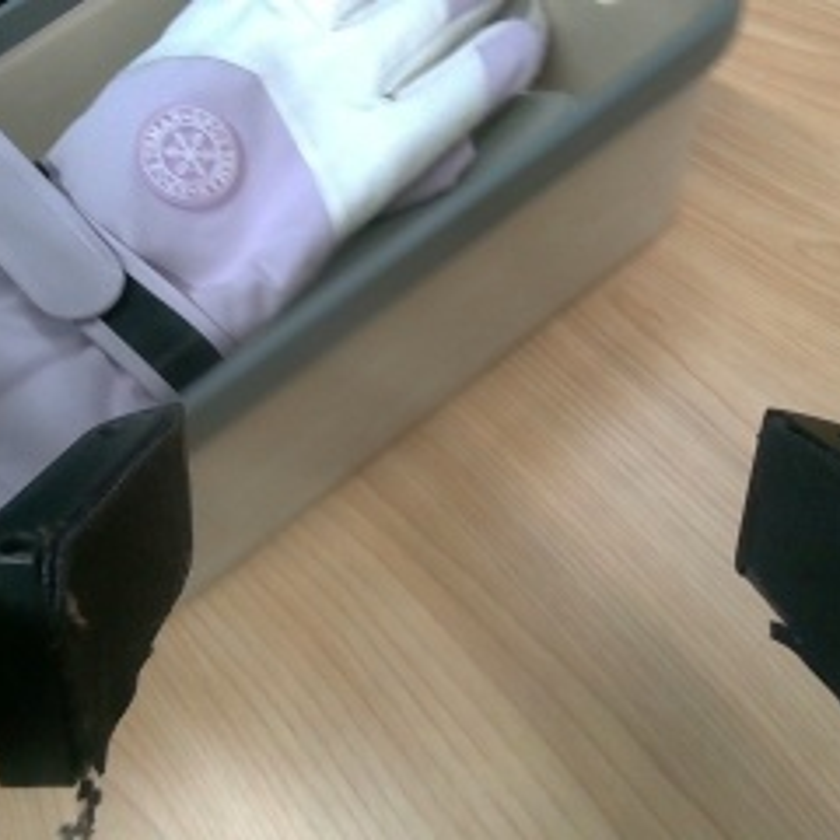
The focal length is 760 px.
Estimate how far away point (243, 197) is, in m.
0.227
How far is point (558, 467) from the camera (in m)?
0.234
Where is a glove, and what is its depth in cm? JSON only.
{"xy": [295, 110], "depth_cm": 22.9}
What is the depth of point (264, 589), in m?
0.235
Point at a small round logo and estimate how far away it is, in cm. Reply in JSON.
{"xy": [187, 141], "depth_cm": 22.0}
